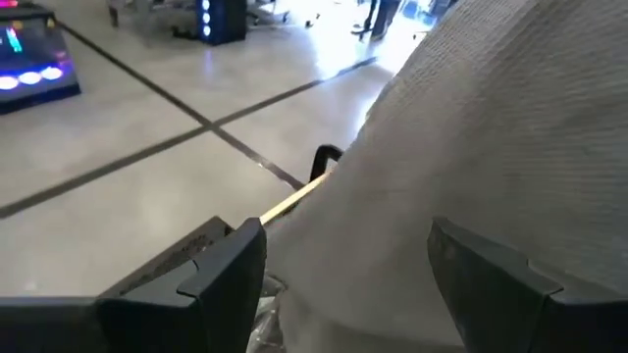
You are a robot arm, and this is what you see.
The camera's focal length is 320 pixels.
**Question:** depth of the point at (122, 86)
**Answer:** Approximately 8.5 ft.

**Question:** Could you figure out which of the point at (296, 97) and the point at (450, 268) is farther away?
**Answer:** The point at (296, 97).

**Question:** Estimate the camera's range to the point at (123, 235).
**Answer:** Approximately 5.1 ft.

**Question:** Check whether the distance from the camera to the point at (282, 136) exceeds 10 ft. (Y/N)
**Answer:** N.

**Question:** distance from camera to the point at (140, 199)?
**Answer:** Approximately 5.7 ft.

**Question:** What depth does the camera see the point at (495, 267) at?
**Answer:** Approximately 0.2 ft.

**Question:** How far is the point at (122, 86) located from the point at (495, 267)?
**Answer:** Approximately 10.2 ft.

